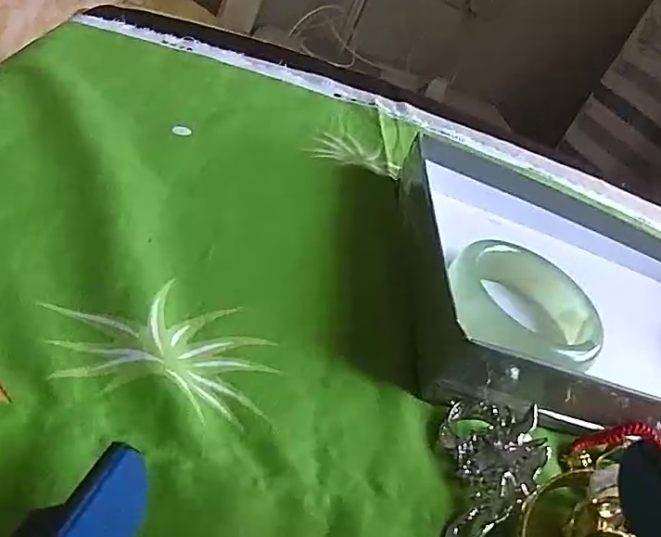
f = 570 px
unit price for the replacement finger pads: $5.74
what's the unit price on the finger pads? $5.74 each
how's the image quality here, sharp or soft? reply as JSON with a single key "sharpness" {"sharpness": "soft"}
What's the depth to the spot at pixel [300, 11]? roughly 1.051 meters
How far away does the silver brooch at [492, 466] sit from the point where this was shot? roughly 0.183 meters
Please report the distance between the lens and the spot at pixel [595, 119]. roughly 0.917 meters
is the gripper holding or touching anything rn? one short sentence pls The gripper doesn't appear to be holding anything in this view.
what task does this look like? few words Possibly sorting or boxing jewelry
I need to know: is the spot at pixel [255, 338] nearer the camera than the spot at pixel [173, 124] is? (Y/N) Y
